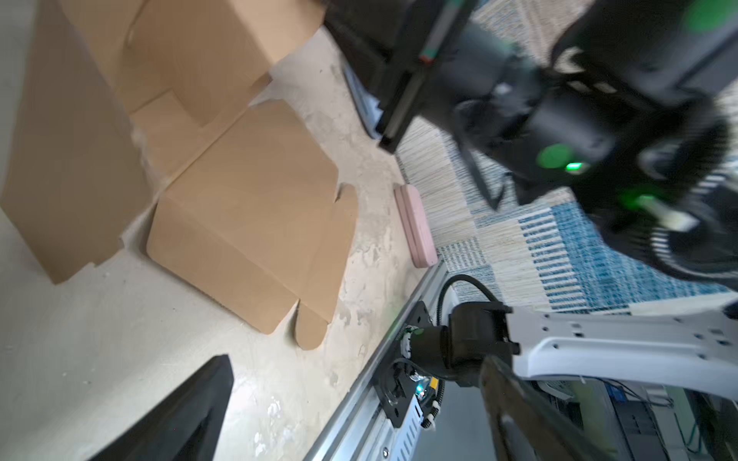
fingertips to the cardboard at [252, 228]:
19.4 cm
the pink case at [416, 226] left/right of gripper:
Right
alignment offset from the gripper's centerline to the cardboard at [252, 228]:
Left 9.8 cm, down 3.1 cm
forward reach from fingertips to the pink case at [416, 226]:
39.6 cm
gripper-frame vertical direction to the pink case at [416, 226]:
Down
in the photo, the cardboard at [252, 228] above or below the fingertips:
Above
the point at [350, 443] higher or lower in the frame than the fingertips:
Lower
